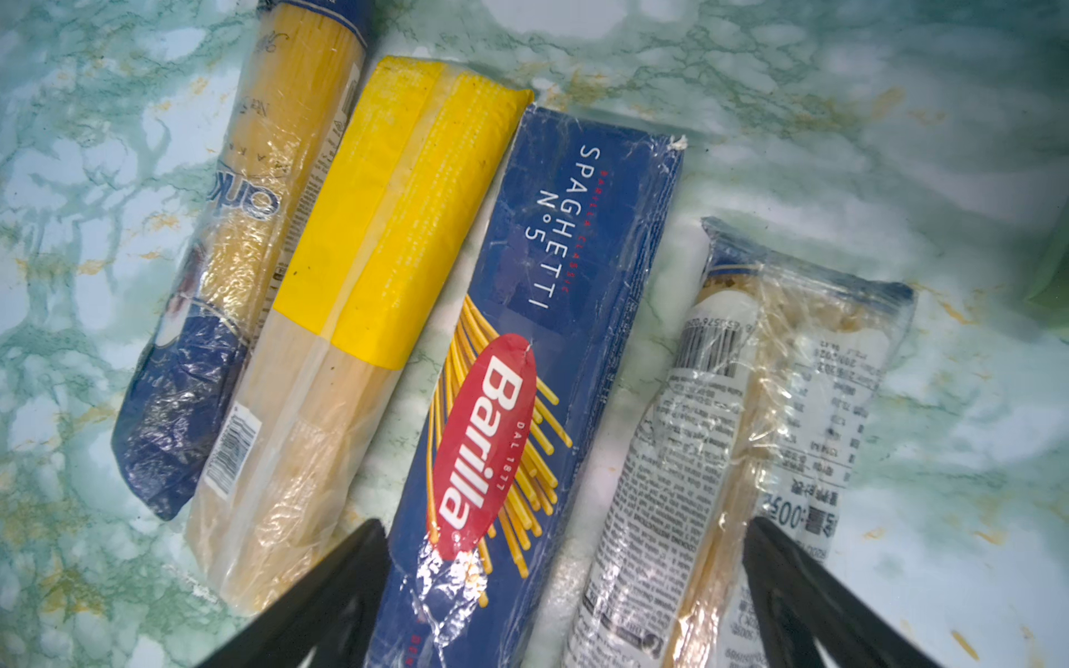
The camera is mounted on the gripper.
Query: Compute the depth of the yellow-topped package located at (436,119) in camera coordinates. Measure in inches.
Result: approx. 7.3 inches
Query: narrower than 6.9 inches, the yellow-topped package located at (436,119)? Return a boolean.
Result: true
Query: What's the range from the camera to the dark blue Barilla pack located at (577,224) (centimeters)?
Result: approx. 15.5 centimeters
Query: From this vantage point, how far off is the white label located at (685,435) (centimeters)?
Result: approx. 13.9 centimeters
